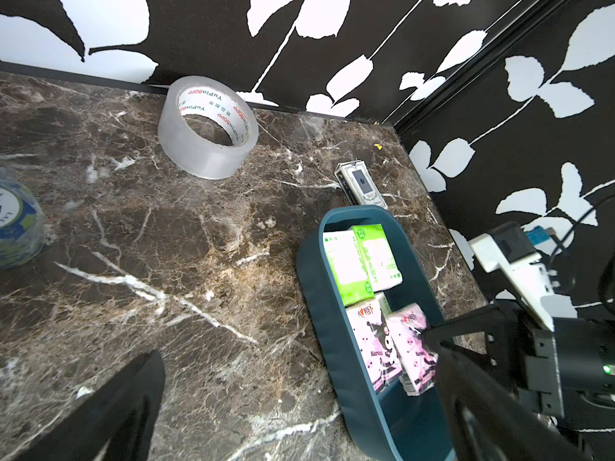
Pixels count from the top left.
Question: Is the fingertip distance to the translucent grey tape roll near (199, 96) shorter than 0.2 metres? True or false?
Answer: false

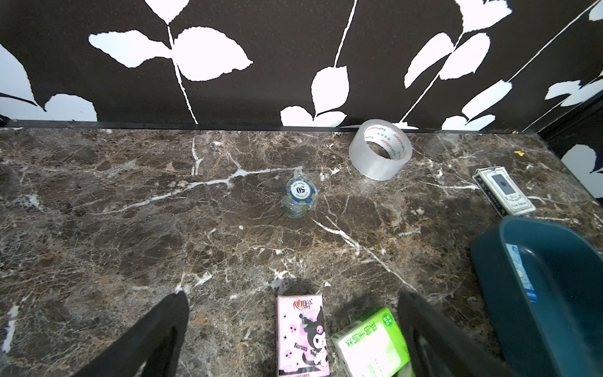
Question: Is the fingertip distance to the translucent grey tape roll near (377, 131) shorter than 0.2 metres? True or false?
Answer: false

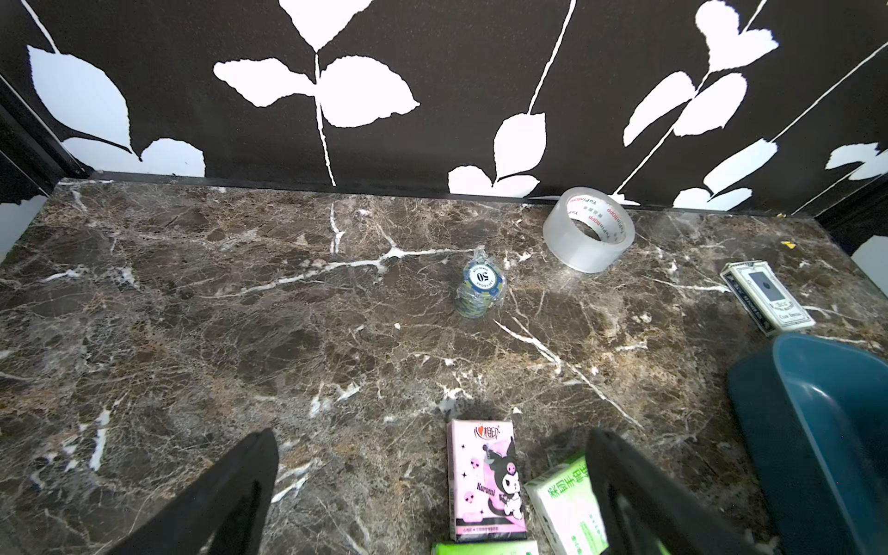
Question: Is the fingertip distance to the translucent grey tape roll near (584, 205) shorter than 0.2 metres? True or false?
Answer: false

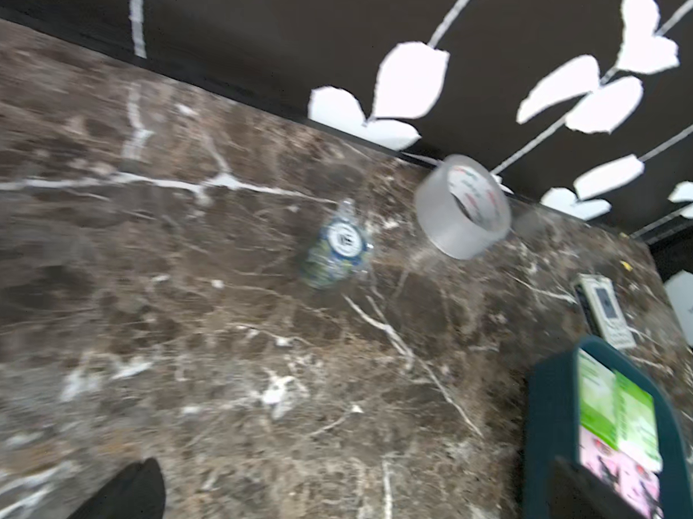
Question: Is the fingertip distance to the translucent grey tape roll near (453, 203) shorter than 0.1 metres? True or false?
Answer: false

